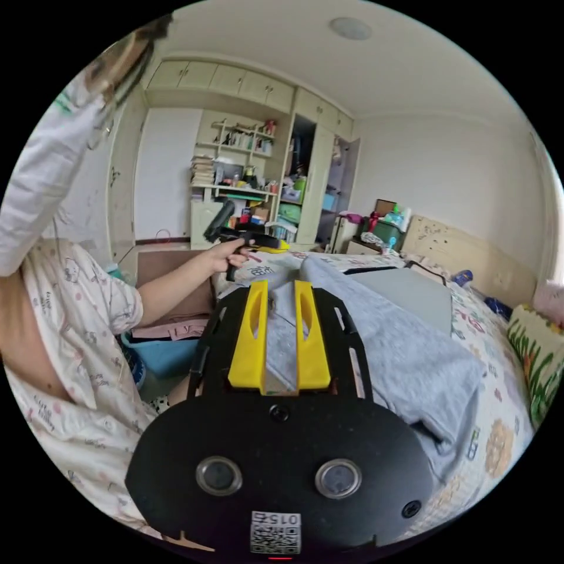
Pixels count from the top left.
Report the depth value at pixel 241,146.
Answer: 2.33 m
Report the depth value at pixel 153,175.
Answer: 2.02 m
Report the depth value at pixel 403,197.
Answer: 2.14 m
